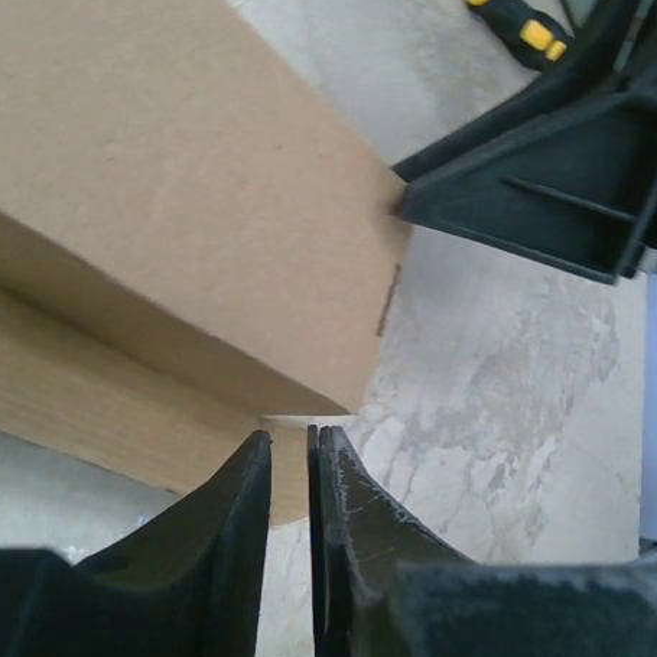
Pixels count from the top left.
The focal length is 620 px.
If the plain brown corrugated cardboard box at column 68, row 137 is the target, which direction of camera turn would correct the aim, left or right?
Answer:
left
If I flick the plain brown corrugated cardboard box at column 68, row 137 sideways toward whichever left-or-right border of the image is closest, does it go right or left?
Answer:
left
